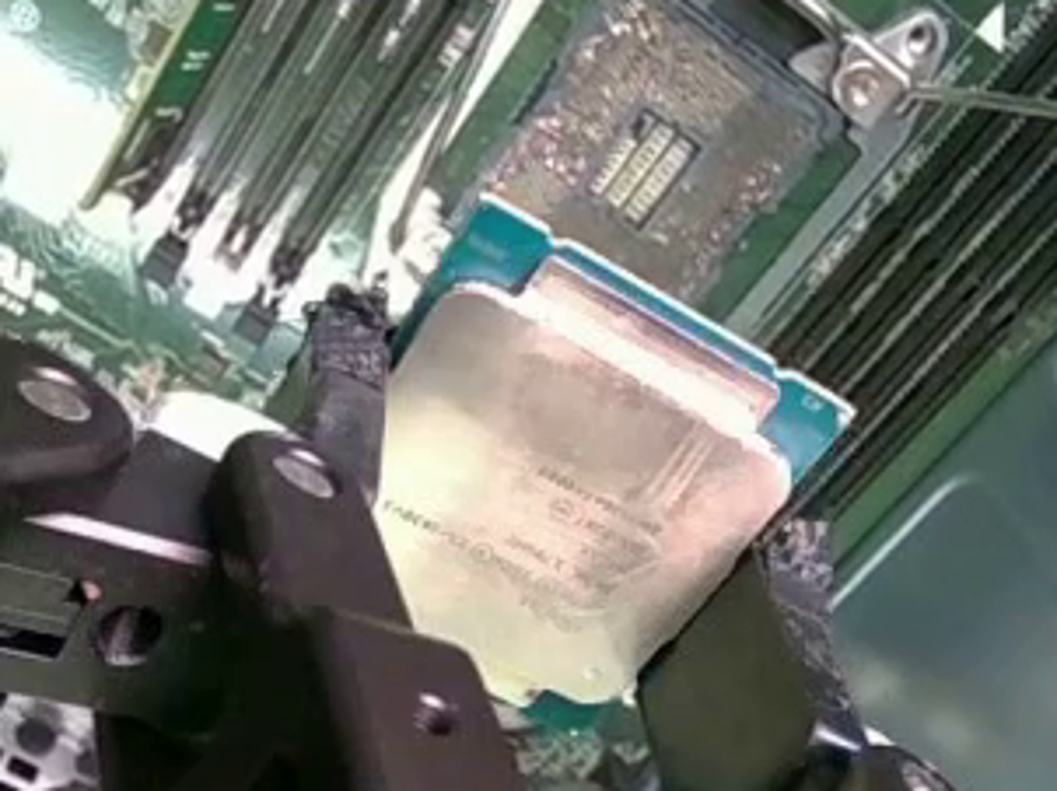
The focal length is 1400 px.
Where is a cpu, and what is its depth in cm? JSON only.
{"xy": [544, 516], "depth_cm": 14.6}
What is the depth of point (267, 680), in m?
0.091
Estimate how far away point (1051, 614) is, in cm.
24.5
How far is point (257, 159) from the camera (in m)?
0.262
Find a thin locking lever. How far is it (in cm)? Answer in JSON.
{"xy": [1055, 110], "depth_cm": 25.3}
